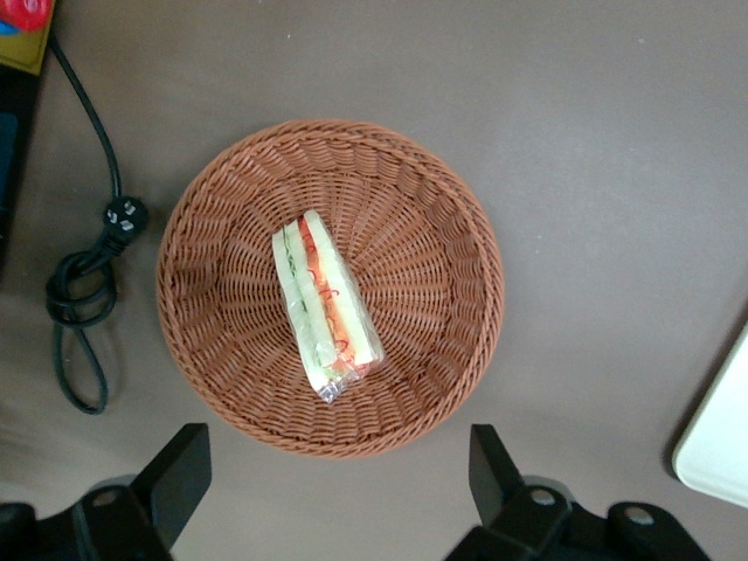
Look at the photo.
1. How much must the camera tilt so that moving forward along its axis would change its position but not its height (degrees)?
78
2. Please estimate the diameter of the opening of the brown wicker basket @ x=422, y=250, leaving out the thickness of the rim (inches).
10.8
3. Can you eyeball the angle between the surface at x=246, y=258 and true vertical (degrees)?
84
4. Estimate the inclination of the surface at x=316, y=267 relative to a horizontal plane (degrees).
44
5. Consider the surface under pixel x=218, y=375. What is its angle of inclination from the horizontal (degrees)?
58
